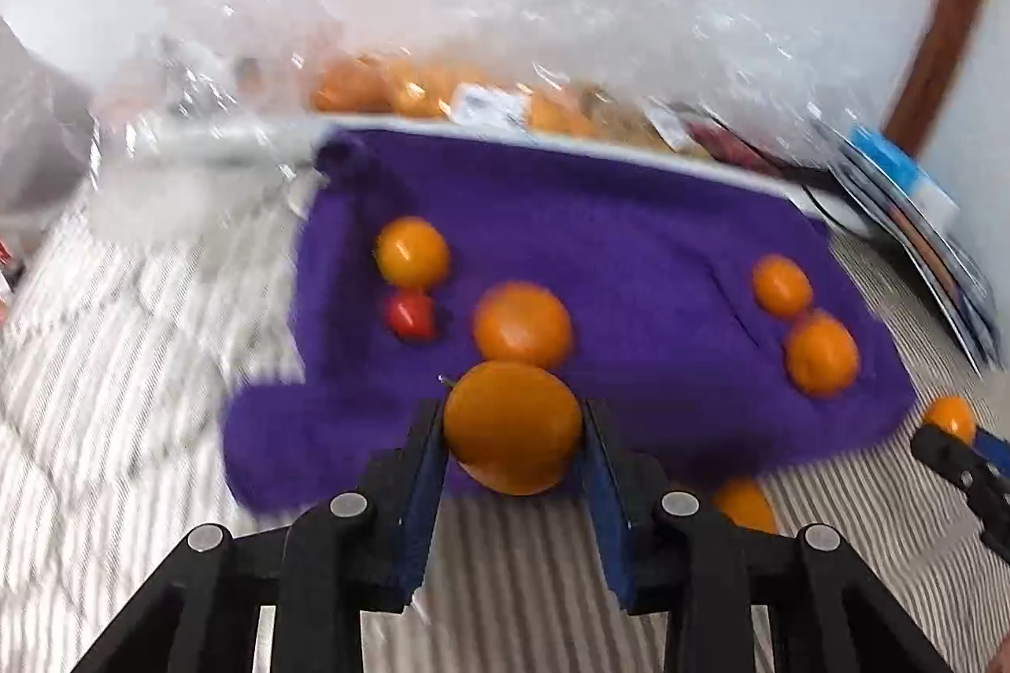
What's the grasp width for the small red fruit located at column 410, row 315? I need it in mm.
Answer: 21
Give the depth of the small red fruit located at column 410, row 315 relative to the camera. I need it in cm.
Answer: 20.4
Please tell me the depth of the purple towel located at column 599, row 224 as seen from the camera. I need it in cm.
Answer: 31.1
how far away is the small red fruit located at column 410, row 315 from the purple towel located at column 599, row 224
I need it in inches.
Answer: 6.2
